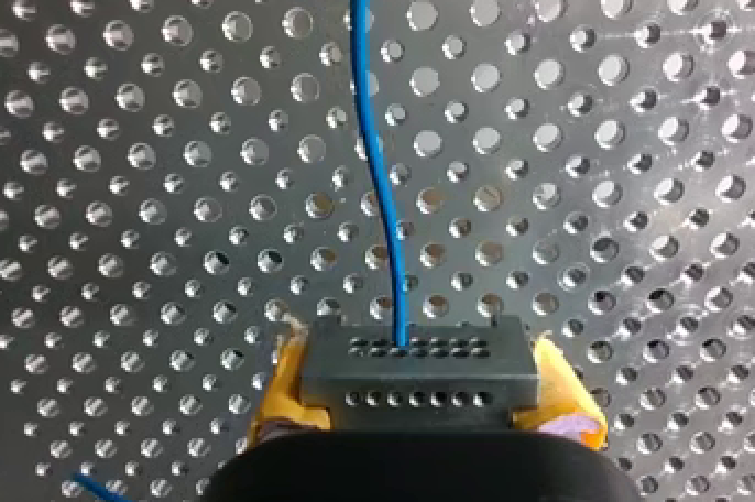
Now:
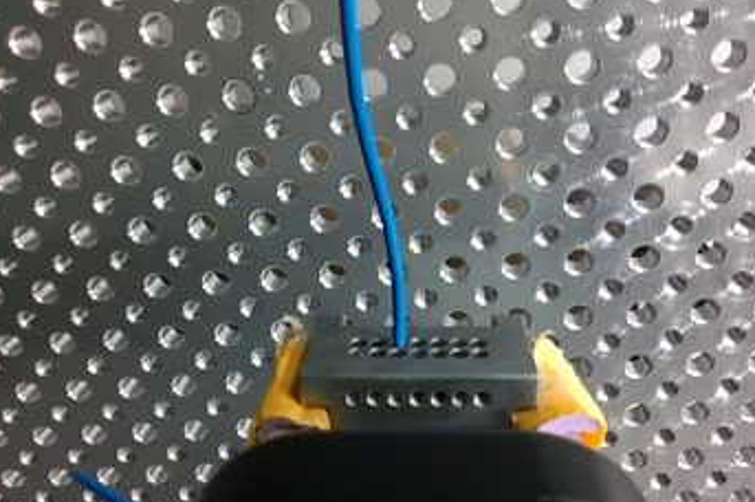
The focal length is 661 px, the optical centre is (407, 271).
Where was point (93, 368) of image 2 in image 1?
[99, 342]
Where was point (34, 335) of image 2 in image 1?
[46, 309]
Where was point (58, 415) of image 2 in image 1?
[62, 386]
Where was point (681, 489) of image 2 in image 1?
out of view
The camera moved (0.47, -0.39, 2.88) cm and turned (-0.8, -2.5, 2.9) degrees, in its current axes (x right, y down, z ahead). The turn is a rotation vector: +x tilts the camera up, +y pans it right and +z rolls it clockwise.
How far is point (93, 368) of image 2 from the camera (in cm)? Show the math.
In image 1: (99, 342)
Lens distortion: small
With the camera's turn undone = (99, 342) rotated by (0.8, 2.5, -2.9) degrees = (137, 346)
Shift in x = 137 - 93 = 44 px
Pixels from centre = 137 - 407 = -270 px
Depth = (focal length · move right - pixels from centre · move ahead) / shift = (661 · 0.47 - (-270) · 2.88) / 44 = (310.67 - (-777.6)) / 44 = 1088.27 / 44 = 24.7 cm
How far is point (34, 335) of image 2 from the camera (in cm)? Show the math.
In image 1: (46, 309)
Lens distortion: small
With the camera's turn undone = (46, 309) rotated by (0.8, 2.5, -2.9) degrees = (85, 316)
Shift in x = 85 - 34 = 51 px
Pixels from centre = 85 - 407 = -322 px
Depth = (focal length · move right - pixels from centre · move ahead) / shift = (661 · 0.47 - (-322) · 2.88) / 51 = (310.67 - (-927.36)) / 51 = 1238.03 / 51 = 24.3 cm
